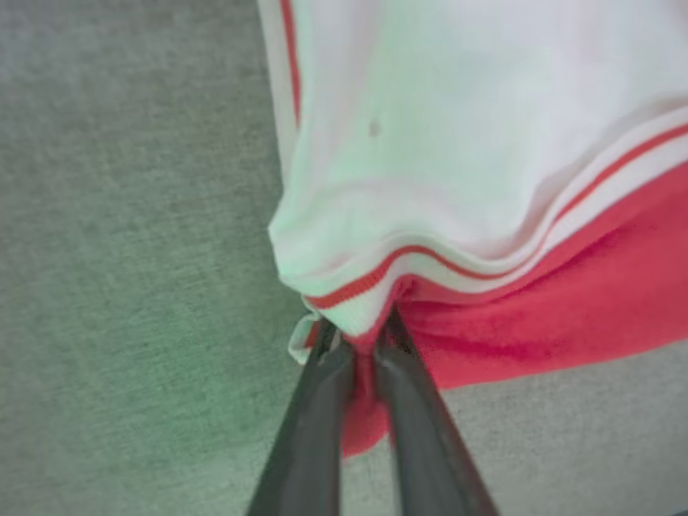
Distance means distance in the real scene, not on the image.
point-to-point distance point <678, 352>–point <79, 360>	0.187 meters
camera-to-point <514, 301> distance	0.095 meters
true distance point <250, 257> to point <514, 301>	0.071 meters
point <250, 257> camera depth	0.084 meters
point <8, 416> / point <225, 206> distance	0.083 meters
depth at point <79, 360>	0.089 meters
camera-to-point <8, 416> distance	0.093 meters
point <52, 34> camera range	0.069 meters
